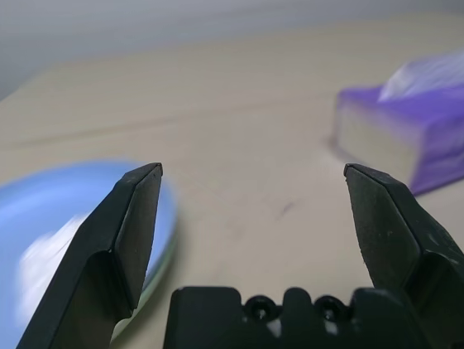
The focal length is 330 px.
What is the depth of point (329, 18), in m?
1.129
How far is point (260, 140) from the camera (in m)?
0.401
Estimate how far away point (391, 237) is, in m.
0.091
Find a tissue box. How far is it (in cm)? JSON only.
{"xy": [432, 138], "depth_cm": 25.8}
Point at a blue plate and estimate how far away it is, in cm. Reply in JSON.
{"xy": [11, 215], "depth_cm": 28.2}
